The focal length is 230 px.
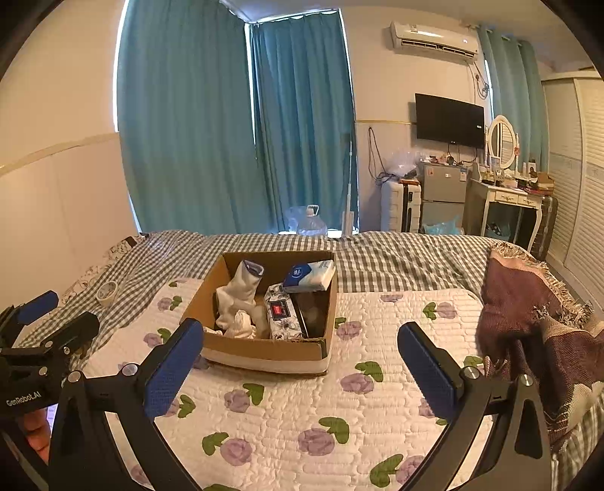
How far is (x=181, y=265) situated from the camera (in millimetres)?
626

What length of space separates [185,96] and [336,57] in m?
1.48

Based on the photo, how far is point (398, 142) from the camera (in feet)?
5.90

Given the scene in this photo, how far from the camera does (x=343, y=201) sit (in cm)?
219.1

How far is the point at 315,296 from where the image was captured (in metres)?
0.38

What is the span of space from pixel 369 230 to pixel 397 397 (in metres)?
2.08

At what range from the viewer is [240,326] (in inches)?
11.51

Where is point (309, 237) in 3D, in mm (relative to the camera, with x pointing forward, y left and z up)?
(702, -26, 49)

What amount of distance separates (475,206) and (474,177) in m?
0.27

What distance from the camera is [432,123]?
1579 mm

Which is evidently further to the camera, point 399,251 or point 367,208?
point 367,208

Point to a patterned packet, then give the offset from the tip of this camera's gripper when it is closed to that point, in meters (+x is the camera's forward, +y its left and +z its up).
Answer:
[281, 312], offset (0.201, 0.029, -0.048)

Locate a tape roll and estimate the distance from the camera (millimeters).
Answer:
(107, 293), 543 millimeters

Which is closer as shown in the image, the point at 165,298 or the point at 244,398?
the point at 244,398

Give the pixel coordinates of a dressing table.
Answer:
[506,200]

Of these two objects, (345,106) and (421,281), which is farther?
(345,106)

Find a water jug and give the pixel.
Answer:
(312, 225)

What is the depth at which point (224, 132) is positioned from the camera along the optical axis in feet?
4.83

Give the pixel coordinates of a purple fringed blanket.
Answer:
[536, 329]

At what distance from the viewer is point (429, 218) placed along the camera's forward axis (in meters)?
1.65

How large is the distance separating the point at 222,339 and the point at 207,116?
4.961ft

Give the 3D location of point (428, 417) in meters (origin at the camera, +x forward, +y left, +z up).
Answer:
(0.218, -0.169, -0.217)

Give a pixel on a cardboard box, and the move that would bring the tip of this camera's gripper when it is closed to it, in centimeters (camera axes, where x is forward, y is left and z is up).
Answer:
[264,353], offset (15.8, 4.9, -9.6)
